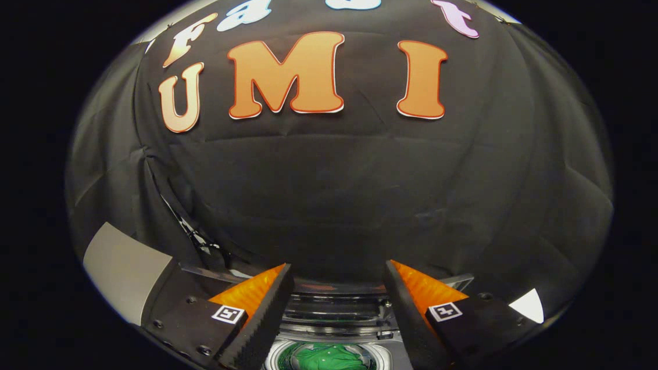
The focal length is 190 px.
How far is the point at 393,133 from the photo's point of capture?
0.561m

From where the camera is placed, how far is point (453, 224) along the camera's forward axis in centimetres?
70.9

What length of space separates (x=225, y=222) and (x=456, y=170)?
110.6cm

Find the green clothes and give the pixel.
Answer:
(329, 362)

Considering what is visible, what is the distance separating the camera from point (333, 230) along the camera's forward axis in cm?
79.0

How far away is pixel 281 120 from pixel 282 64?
0.705ft

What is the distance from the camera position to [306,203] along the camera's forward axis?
0.732m

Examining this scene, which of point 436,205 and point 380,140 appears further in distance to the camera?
point 436,205

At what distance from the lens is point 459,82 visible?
432 millimetres

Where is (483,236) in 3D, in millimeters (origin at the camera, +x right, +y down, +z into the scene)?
(758, 282, 678)

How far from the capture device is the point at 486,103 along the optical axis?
44.2 centimetres

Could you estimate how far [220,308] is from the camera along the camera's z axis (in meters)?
0.063

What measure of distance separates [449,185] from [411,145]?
250mm

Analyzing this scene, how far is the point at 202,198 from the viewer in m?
0.826

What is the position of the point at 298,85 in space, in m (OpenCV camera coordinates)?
(-0.096, -0.347, 0.498)

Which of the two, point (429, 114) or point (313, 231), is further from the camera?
point (313, 231)

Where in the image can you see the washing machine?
[335, 324]

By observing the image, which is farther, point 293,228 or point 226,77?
point 293,228

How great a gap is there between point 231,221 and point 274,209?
30.5cm
